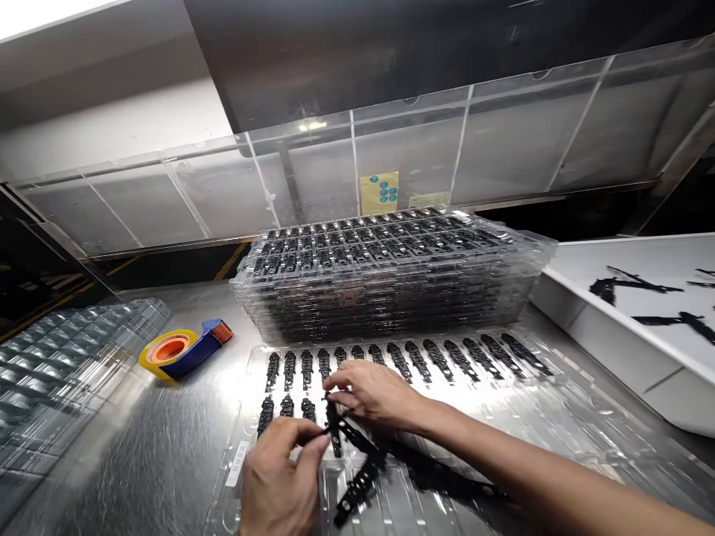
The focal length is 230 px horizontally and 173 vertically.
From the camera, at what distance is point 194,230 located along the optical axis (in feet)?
1.885

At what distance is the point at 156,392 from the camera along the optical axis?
34.3 cm

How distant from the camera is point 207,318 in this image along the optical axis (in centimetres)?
51.9

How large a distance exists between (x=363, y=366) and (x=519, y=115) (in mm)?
683

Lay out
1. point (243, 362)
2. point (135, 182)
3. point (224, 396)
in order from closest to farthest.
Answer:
point (224, 396) < point (243, 362) < point (135, 182)

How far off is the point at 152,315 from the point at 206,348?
219 mm

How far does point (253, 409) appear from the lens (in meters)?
0.324

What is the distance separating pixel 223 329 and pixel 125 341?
21.2 centimetres

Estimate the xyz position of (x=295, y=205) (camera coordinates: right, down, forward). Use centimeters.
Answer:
(-16.6, -21.8, 59.2)

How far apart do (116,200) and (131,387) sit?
60.5cm

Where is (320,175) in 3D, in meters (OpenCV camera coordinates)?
(-0.092, -0.290, 0.556)

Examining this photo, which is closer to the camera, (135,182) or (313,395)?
(313,395)

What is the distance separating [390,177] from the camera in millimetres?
589

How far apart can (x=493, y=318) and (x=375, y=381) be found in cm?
33.1

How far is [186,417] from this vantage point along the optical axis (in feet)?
1.009

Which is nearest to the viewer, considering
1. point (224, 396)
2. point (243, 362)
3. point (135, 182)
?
point (224, 396)

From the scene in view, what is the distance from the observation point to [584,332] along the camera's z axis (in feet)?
1.476

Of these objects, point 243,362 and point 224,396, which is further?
point 243,362

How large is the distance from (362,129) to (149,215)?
600mm

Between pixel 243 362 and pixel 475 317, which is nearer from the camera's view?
pixel 243 362

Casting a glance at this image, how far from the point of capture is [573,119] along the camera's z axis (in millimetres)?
590

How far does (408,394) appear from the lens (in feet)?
0.929

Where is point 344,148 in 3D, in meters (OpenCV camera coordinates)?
(-0.034, -0.345, 0.525)
